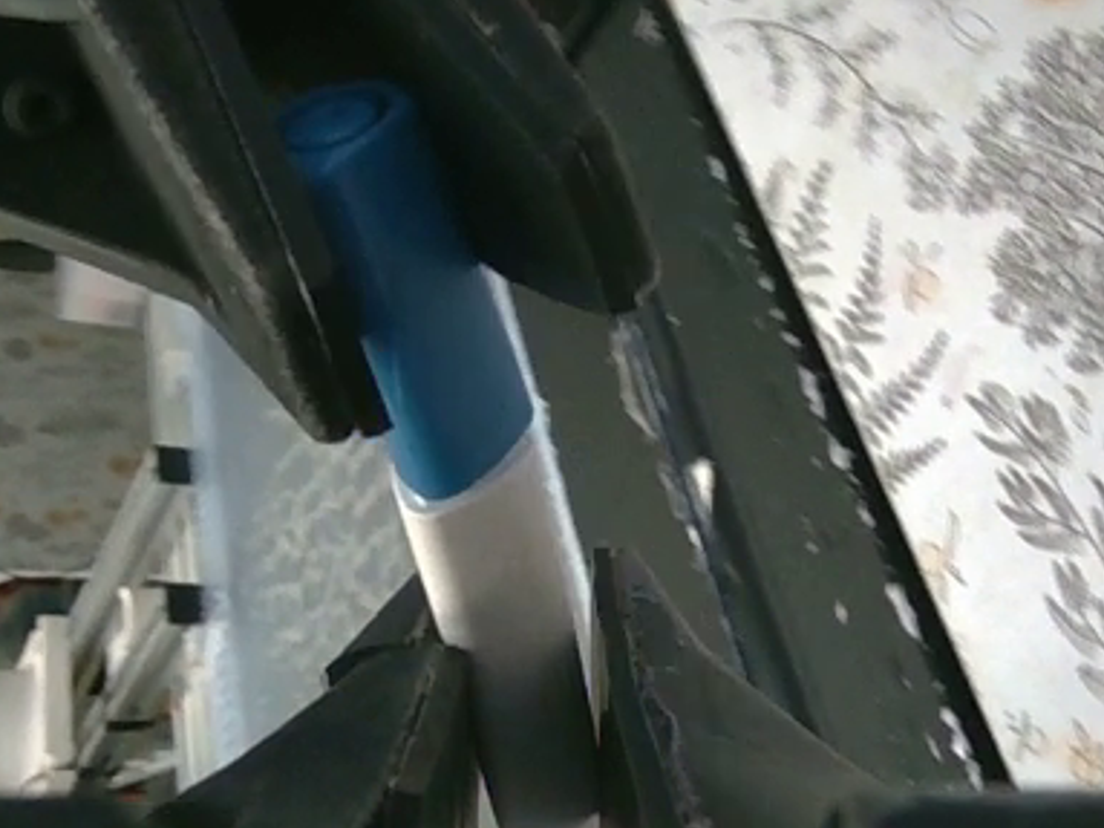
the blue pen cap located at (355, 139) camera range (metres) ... 0.082
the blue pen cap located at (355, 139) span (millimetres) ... 33
